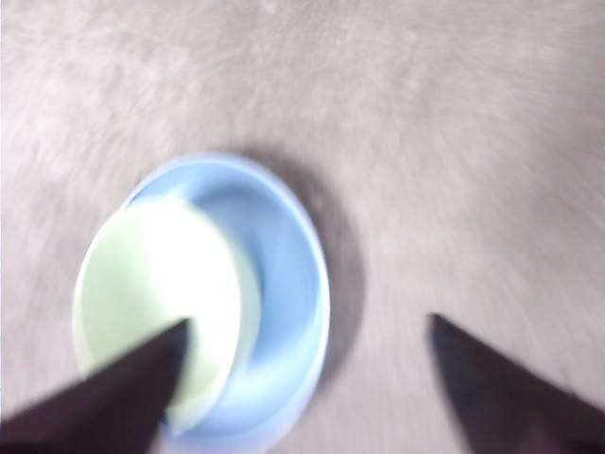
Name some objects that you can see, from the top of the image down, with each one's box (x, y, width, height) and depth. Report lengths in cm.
1. blue bowl: [125, 153, 205, 299]; 26.7 cm
2. light green cup: [73, 200, 187, 234]; 29.3 cm

